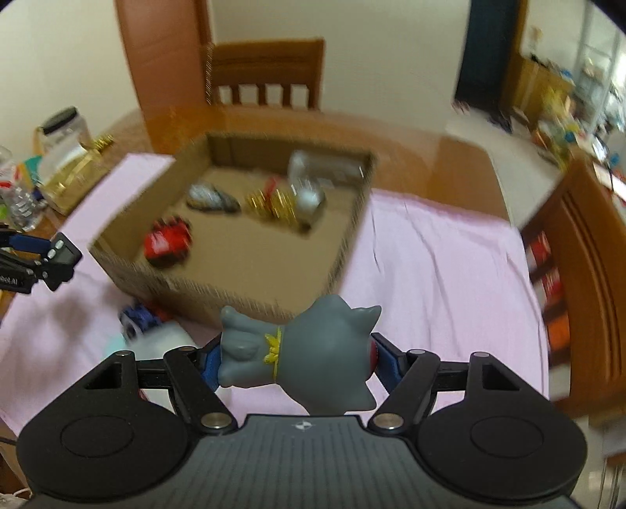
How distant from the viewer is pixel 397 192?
1.312 ft

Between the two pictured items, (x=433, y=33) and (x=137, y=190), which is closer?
(x=137, y=190)

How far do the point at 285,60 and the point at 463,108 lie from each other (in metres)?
2.808

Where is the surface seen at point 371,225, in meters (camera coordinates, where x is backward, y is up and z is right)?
(-0.356, 0.054, 0.084)

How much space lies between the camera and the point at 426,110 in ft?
5.656

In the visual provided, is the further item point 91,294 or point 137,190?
point 137,190

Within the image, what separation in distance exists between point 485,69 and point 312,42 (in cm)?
342.7

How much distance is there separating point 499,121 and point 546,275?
3.159 m

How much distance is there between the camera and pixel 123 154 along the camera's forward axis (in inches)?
19.92

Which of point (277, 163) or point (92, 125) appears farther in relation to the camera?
point (92, 125)

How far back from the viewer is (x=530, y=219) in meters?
0.420

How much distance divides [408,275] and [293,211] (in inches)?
5.78

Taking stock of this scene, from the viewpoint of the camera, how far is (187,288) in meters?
0.214

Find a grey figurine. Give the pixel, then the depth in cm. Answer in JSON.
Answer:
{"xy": [299, 358], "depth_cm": 10.8}

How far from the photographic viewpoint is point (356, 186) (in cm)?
33.9

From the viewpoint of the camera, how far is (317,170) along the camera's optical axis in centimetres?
33.9

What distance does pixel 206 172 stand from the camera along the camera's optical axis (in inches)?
16.26

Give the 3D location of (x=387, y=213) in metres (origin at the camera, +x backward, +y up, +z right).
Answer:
(-0.369, 0.073, 0.109)
